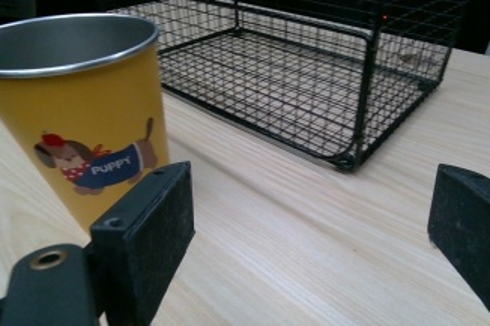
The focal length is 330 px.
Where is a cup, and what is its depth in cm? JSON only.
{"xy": [60, 69], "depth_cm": 12.3}
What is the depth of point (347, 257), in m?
0.190
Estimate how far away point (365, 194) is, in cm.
23.3
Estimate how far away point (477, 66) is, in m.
0.426
